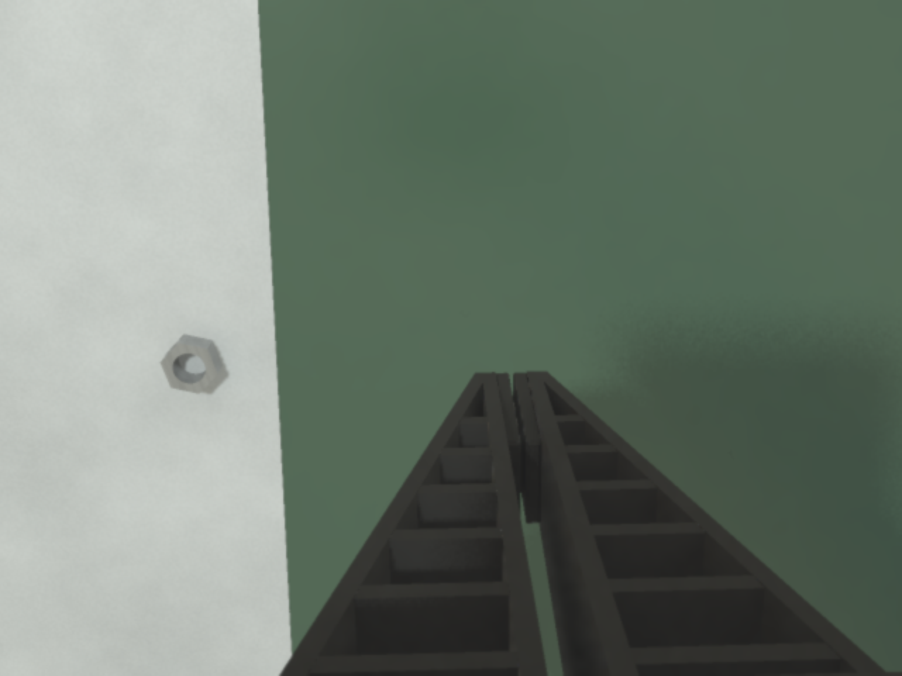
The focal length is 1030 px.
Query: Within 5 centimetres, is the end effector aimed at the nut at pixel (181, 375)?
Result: No
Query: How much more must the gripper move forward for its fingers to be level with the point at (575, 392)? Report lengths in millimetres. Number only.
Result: 100
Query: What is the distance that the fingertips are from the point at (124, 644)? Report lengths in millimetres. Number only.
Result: 185
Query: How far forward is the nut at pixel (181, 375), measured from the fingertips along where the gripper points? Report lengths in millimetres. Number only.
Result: 94
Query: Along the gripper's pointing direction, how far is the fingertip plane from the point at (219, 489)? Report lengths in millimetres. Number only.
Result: 99
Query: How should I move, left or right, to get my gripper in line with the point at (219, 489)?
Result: left
